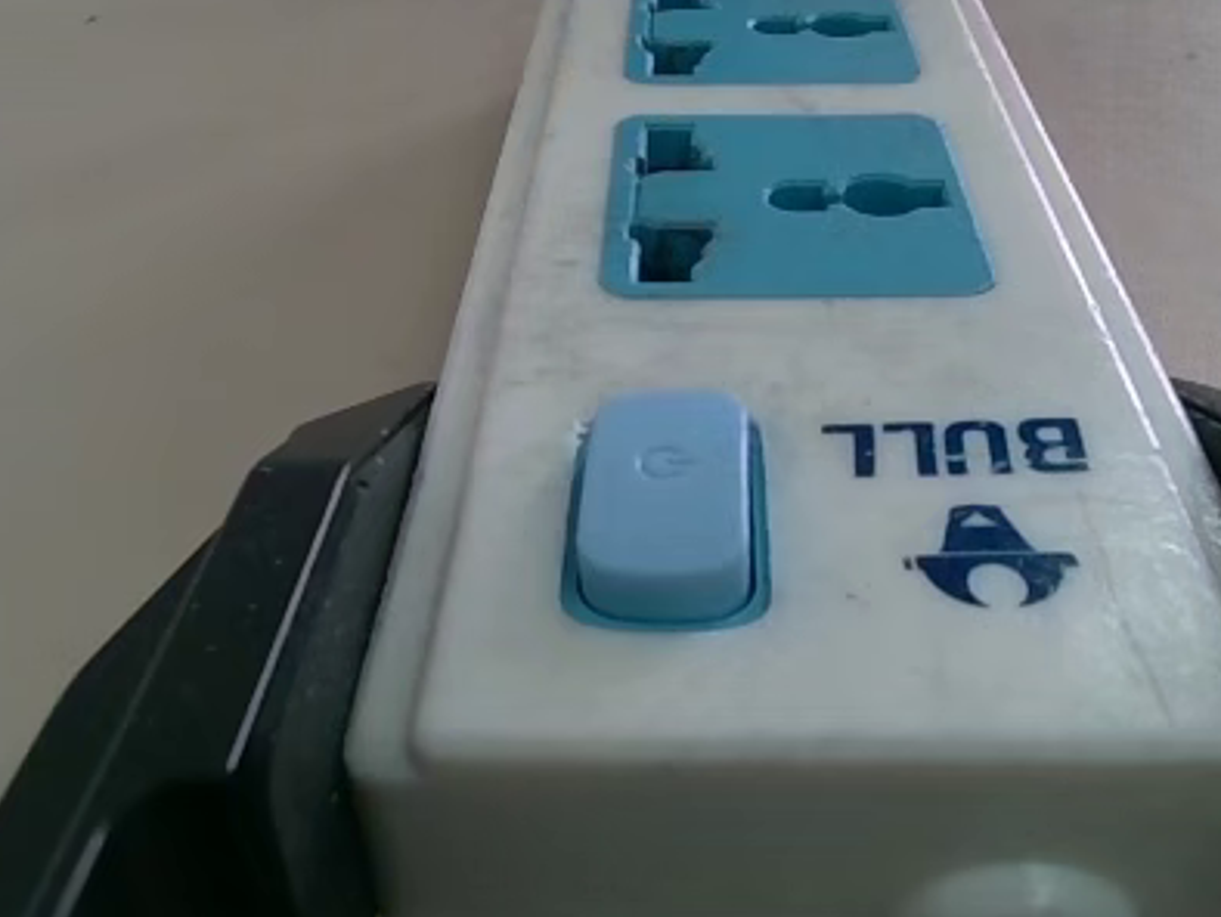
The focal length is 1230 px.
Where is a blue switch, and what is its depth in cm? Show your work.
Location: (667, 546)
Endpoints: (574, 509), (760, 509)
Size in the image = 760 - 574 = 186 px
Actual size ~ 1.2 cm
Depth = focal length * actual size / size in the image = 1230 * 1.2 / 186 = 7.9 cm
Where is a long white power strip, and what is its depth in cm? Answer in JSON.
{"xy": [841, 686], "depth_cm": 7.1}
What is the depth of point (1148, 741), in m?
0.067
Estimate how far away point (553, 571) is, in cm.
7.7
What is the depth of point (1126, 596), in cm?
7.4
